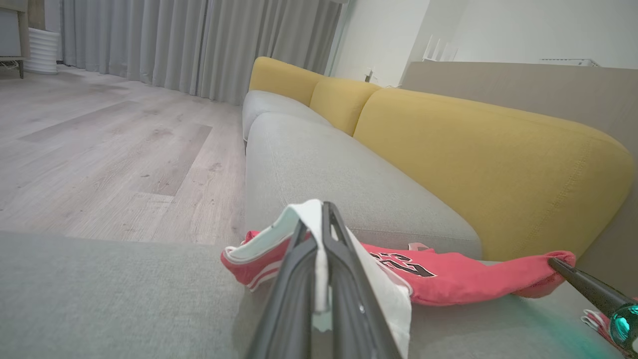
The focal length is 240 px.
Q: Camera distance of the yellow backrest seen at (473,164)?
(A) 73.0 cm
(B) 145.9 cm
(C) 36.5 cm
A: A
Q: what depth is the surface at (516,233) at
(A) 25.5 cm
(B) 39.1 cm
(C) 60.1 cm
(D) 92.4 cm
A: C
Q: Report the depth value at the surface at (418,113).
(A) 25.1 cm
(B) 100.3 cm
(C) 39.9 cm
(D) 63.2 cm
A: B
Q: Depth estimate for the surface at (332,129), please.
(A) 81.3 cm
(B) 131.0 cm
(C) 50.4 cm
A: B
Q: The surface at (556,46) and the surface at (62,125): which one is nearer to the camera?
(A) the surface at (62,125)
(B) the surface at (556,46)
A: B
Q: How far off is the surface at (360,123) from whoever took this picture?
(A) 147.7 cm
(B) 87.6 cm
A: A
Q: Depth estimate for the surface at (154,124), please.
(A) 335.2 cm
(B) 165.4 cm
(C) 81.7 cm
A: B
